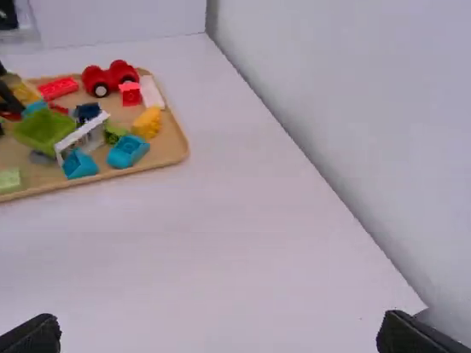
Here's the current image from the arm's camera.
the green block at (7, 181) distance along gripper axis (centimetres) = 32.6
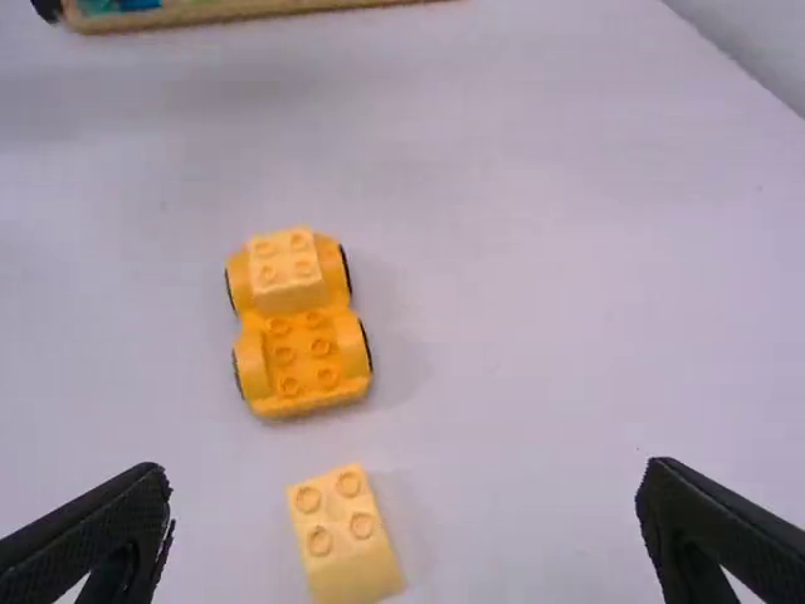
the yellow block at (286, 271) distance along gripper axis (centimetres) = 14.1
